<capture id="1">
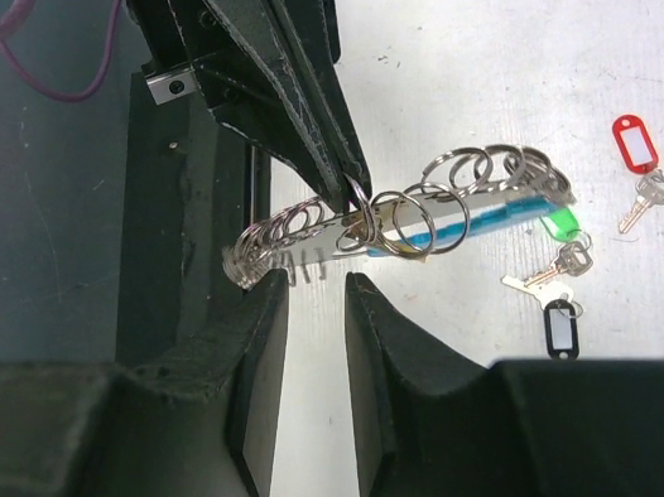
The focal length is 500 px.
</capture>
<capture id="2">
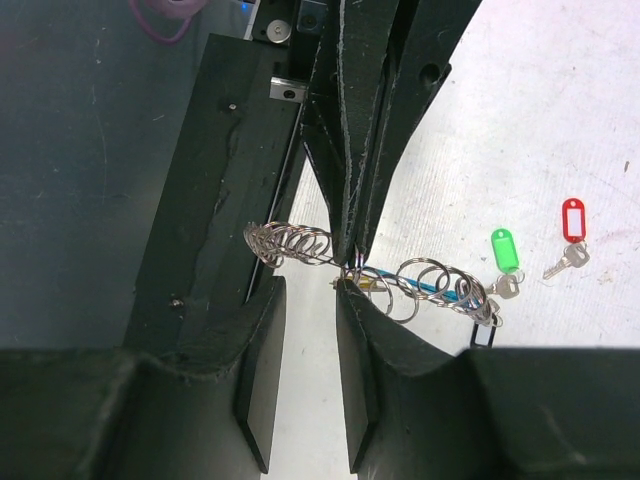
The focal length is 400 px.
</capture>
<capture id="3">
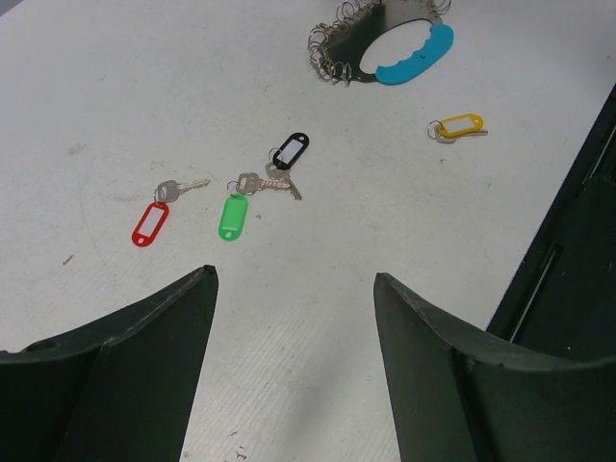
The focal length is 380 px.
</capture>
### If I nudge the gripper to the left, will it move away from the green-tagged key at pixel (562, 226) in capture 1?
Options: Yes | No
Yes

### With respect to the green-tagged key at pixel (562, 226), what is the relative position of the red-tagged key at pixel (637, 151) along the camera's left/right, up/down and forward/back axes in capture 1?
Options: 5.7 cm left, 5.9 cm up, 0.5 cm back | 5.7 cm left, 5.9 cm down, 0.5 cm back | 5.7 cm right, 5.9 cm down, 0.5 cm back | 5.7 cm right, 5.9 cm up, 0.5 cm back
5.7 cm right, 5.9 cm up, 0.5 cm back

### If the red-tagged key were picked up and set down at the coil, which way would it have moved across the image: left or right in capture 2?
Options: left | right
left

